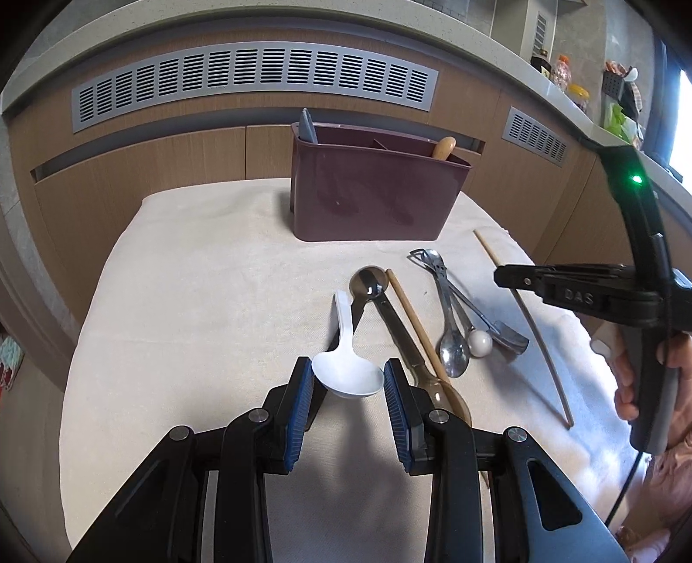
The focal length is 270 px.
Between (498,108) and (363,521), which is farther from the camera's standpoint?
(498,108)

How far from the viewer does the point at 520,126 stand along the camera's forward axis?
0.41 m

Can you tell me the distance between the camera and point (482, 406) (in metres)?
0.16

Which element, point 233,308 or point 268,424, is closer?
point 268,424

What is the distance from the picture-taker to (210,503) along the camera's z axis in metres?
0.09

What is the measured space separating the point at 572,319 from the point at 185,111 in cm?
56.9

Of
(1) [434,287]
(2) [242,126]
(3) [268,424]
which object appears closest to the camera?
(3) [268,424]

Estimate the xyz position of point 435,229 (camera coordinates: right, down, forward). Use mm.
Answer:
(103, -60, 295)

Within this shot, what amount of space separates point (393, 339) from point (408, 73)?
1.257 feet

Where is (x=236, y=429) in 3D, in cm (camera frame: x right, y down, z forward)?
(-3.3, 4.4, 6.7)

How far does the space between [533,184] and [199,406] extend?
0.76 metres

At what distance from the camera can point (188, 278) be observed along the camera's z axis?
0.21 m

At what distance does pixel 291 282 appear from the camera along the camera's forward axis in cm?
22.2

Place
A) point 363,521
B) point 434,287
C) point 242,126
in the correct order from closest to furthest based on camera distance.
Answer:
point 363,521
point 434,287
point 242,126

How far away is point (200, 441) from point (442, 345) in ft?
0.58

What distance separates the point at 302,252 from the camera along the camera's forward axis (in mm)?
252

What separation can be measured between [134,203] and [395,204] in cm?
39.4

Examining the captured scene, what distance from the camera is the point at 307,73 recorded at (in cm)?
28.3

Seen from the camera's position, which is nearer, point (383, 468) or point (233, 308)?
point (383, 468)

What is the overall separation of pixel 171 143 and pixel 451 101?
445 mm

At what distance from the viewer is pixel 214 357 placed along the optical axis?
0.16 m

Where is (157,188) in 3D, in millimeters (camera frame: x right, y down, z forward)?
(-289, -146, 320)

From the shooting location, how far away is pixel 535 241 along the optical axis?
26.95 inches
